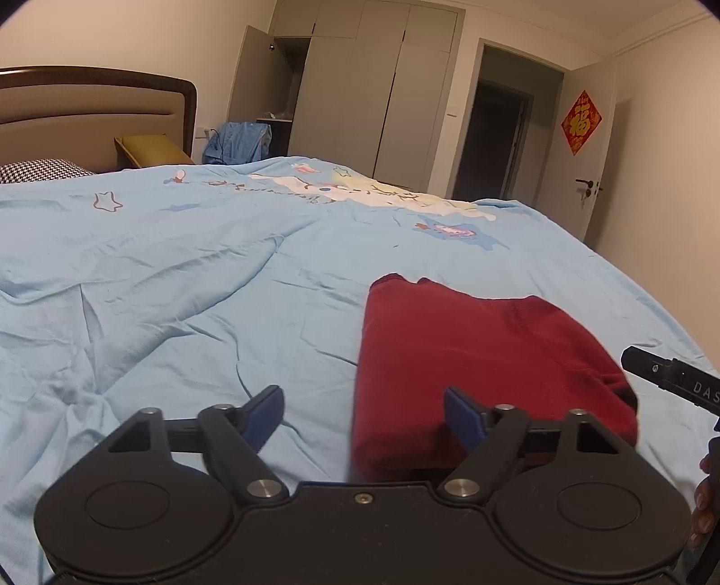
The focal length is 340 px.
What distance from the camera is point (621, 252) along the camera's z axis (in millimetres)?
1852

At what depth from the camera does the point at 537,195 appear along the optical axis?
2.687 m

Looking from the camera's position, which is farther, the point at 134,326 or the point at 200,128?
the point at 200,128

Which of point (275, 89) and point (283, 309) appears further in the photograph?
point (275, 89)

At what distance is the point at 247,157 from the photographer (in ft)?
7.652

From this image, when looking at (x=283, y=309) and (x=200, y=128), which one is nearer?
(x=283, y=309)

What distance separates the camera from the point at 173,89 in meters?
1.479

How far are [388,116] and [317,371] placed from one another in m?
2.856

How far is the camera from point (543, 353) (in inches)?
10.59

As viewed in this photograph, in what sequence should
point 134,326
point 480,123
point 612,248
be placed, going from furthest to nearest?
point 480,123, point 612,248, point 134,326

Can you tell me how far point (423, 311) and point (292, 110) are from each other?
11.584 ft

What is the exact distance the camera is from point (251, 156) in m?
2.338

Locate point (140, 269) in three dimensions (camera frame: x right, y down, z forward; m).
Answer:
(-0.257, -0.046, 0.321)

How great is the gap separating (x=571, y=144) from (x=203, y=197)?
8.575 ft

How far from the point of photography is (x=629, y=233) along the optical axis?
1.764 metres

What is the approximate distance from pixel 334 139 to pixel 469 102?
1228 mm

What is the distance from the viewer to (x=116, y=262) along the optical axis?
32.9cm

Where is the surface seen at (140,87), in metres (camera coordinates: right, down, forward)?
(-1.234, -1.223, 1.224)

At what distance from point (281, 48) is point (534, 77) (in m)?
2.754

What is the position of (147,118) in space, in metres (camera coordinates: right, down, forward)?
(-1.217, -1.070, 1.355)

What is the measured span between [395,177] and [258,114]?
59.04 inches

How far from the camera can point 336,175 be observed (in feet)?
4.999

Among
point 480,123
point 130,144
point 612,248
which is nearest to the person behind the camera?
point 130,144
